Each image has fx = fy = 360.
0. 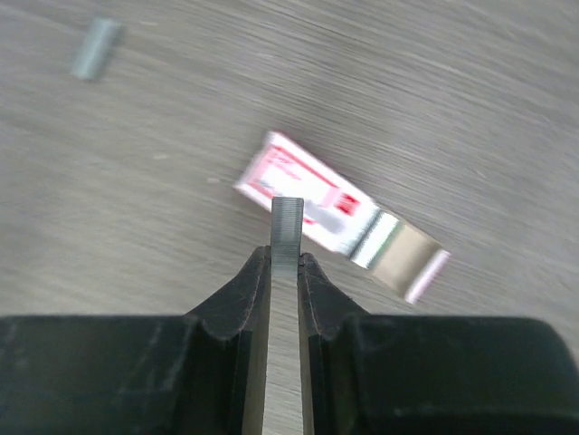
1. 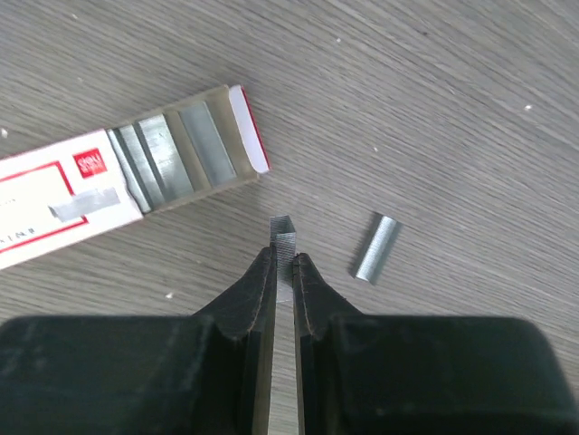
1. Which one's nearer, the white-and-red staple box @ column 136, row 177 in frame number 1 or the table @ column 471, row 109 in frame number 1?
The white-and-red staple box.
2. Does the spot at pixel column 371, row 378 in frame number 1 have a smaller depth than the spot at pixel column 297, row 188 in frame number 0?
Yes.
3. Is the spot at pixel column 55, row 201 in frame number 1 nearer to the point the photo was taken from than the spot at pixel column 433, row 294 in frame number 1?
Yes.
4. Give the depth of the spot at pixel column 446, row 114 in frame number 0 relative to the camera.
20.7 cm.
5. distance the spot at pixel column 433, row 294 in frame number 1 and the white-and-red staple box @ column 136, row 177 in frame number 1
16.8 cm.
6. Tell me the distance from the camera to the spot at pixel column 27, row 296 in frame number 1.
15.4 cm.
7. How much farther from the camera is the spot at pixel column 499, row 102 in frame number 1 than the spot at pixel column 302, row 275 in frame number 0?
7.3 cm.
